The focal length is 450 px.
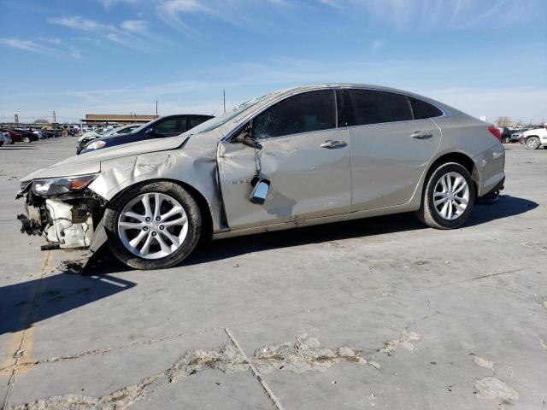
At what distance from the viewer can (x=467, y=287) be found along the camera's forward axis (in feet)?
11.0

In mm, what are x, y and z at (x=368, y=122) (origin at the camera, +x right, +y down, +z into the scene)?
(981, -849, 4684)

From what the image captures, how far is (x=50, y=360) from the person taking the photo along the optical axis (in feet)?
8.01

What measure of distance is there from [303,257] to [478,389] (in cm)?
221

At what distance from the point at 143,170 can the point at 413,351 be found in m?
2.55

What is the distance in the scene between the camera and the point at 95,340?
2664 mm

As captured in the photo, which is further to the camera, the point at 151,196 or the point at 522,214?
the point at 522,214

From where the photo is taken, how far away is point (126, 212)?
3.83 meters

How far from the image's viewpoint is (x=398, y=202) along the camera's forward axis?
15.8 feet

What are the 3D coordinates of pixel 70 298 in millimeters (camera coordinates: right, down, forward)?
(-1479, 682, 3314)

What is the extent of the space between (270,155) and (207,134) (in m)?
0.61

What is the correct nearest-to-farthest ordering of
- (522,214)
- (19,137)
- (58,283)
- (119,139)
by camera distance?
(58,283), (522,214), (119,139), (19,137)

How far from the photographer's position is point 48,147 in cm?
3369

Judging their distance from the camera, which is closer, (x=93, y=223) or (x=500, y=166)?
(x=93, y=223)

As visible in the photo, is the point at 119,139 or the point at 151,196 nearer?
the point at 151,196

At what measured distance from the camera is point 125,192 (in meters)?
3.81

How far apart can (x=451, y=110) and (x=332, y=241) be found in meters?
2.07

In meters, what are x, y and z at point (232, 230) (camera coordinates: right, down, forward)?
(-0.38, 0.23, 4.13)

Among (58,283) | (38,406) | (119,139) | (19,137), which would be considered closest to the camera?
(38,406)

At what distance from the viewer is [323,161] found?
437cm

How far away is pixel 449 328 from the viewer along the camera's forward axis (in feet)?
8.95

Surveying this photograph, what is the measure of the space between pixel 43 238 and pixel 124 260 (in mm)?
1778

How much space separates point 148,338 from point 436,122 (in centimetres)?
381
